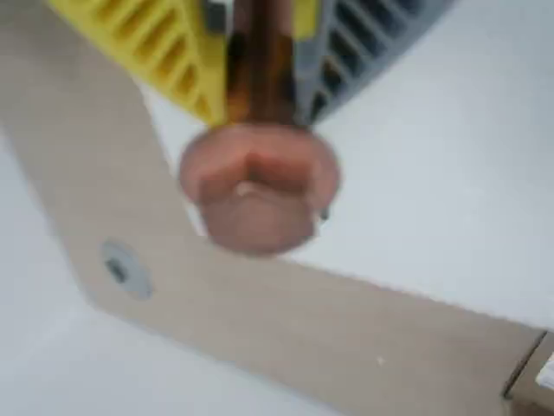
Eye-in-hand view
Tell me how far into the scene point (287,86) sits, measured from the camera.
approximately 9.5 centimetres
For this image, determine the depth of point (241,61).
approximately 9.4 centimetres
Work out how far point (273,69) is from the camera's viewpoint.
approximately 9.4 centimetres
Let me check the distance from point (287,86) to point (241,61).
approximately 1.3 centimetres
